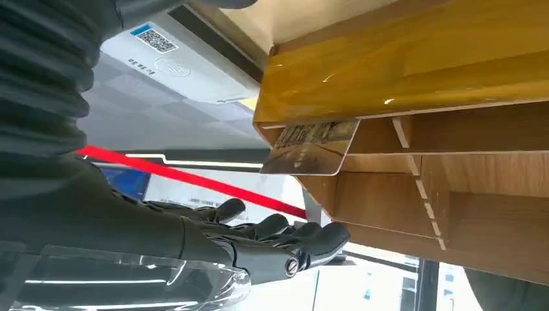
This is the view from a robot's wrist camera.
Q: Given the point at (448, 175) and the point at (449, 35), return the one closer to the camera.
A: point at (449, 35)
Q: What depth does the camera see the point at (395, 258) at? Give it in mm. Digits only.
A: 3012
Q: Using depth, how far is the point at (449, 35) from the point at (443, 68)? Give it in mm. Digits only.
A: 17
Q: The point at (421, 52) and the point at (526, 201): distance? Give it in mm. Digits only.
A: 163
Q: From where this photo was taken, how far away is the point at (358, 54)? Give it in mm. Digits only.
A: 164
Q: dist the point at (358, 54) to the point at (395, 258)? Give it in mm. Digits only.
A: 3321
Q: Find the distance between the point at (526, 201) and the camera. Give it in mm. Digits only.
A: 211
